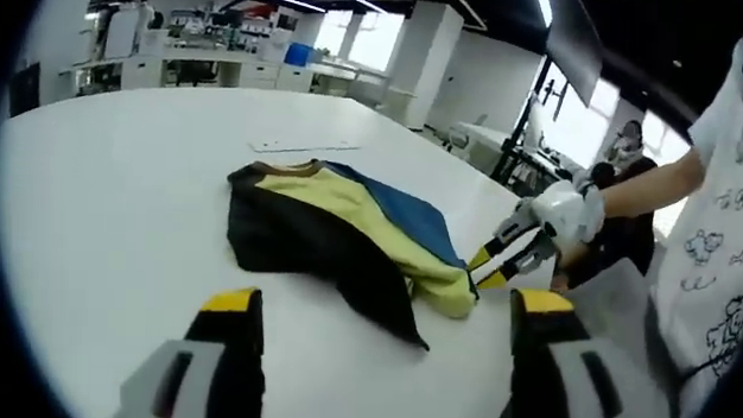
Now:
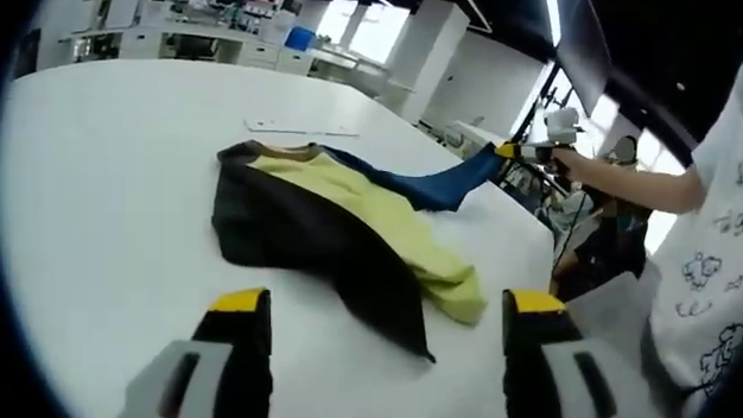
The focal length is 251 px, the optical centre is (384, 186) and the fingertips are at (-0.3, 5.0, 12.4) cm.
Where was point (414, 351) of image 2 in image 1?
[410, 340]
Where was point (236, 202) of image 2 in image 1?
[248, 218]
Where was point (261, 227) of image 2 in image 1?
[271, 239]
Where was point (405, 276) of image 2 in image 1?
[397, 276]
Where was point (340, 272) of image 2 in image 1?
[341, 274]
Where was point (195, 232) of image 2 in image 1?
[210, 247]
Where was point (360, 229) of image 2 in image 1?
[357, 236]
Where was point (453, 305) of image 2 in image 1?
[445, 301]
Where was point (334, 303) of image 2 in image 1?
[337, 302]
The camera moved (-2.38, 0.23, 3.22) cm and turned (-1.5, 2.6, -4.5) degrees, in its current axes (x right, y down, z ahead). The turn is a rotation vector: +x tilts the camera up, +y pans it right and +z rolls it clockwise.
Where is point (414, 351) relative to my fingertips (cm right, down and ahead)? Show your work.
Same point in image 1: (410, 340)
Lens distortion: too large to triangulate
Estimated depth ≈ 19.9 cm
Right of the camera ≈ 2.9 cm
Down from the camera ≈ 15.6 cm
Offset = (right, down, depth) - fingertips = (2.9, 15.6, 19.9) - (-0.3, 5.0, 12.4) = (3.2, 10.6, 7.5) cm
Is that point where the fingertips would close? no
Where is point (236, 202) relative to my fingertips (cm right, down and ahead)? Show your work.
Same point in image 1: (248, 218)
Lens distortion: too large to triangulate
Estimated depth ≈ 23.1 cm
Right of the camera ≈ -15.5 cm
Down from the camera ≈ 1.7 cm
Offset = (right, down, depth) - fingertips = (-15.5, 1.7, 23.1) - (-0.3, 5.0, 12.4) = (-15.2, -3.3, 10.7) cm
Is that point where the fingertips would close? no
